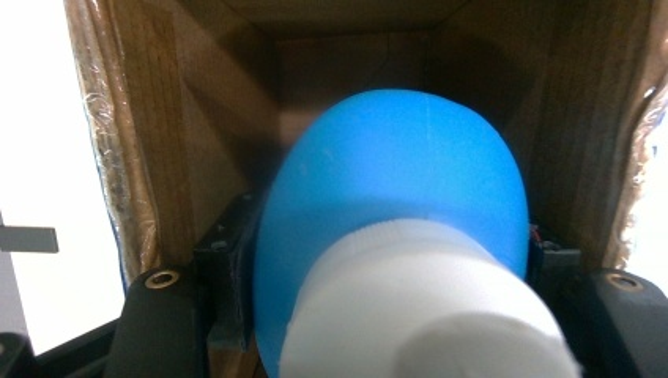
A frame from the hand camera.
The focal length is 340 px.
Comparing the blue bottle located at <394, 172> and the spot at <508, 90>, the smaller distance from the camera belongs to the blue bottle located at <394, 172>.
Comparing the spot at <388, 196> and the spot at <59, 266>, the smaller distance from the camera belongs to the spot at <388, 196>.
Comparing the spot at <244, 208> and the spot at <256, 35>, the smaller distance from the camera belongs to the spot at <244, 208>.
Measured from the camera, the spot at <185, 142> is 76 millimetres away.
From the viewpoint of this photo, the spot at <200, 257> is 68 millimetres away.
